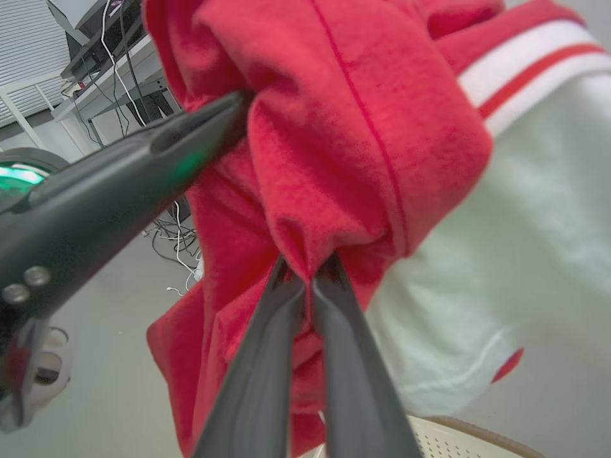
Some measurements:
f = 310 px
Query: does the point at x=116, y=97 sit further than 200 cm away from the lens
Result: no
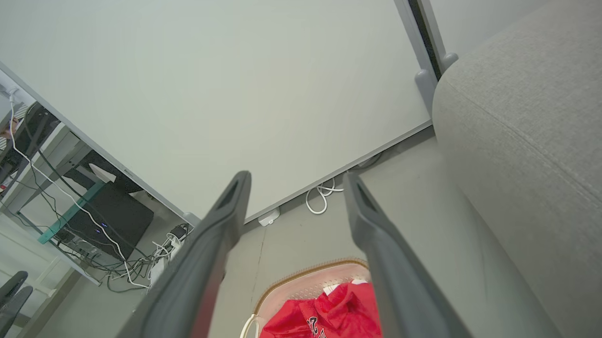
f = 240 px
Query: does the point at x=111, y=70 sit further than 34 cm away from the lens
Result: yes
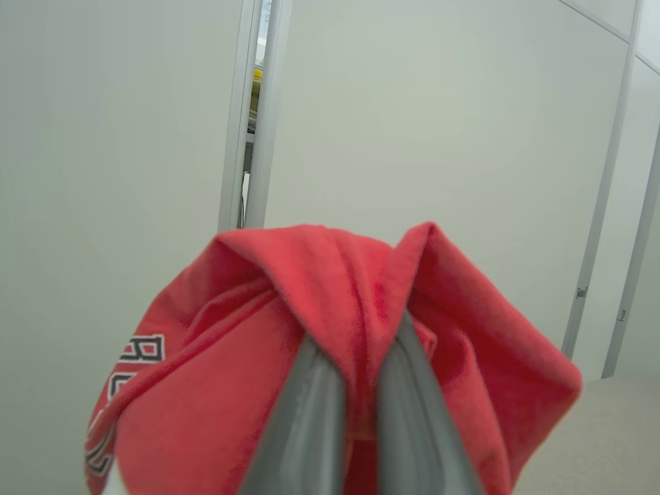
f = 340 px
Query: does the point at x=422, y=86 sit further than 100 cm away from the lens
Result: no
